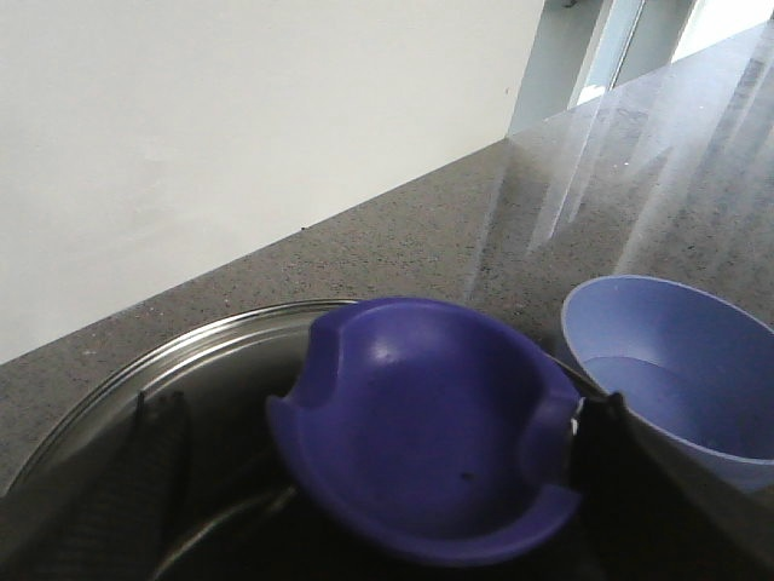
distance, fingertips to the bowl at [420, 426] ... 1.0 centimeters.
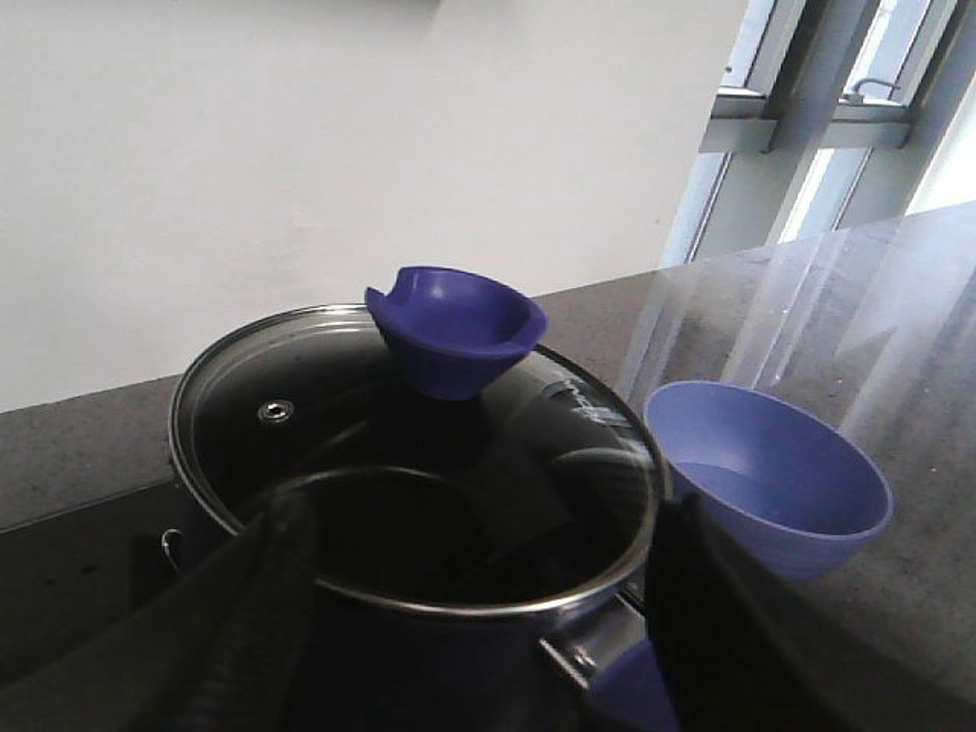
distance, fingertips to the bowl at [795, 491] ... 44.2 centimeters.
